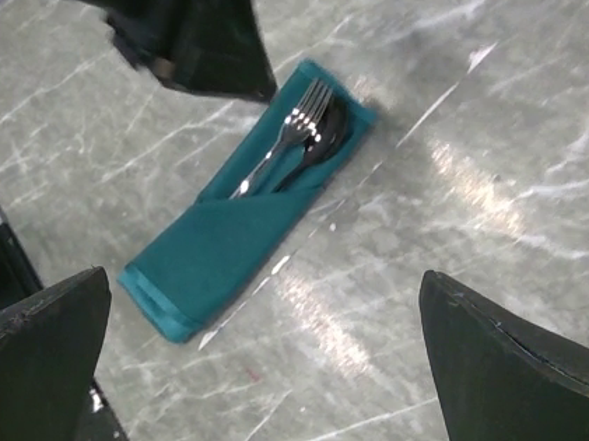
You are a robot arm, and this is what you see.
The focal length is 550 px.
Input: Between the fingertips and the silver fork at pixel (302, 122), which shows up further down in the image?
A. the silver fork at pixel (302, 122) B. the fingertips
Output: B. the fingertips
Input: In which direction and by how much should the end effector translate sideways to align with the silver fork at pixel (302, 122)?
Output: Right: 2.0 cm.
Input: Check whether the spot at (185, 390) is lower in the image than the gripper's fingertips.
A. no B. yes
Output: B. yes
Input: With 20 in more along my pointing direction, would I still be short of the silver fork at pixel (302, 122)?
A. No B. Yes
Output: A. No
